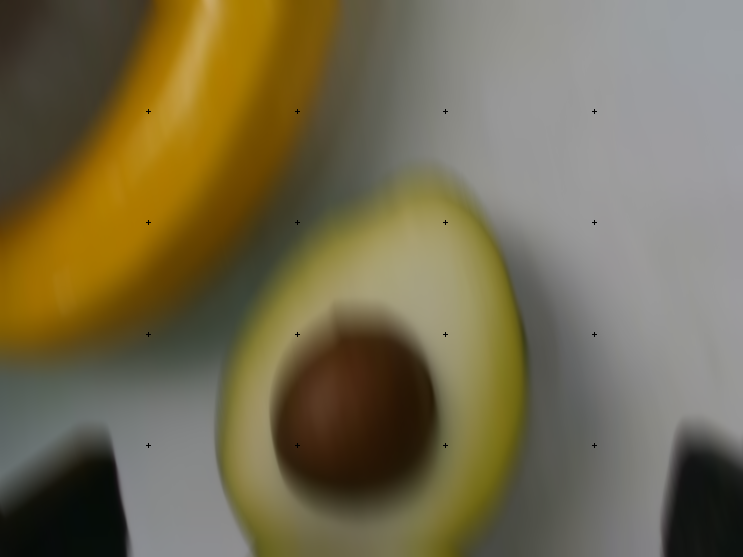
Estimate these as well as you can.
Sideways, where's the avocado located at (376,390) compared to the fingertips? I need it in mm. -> 3 to the left
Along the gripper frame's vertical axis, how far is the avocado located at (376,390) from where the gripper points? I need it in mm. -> 7 up
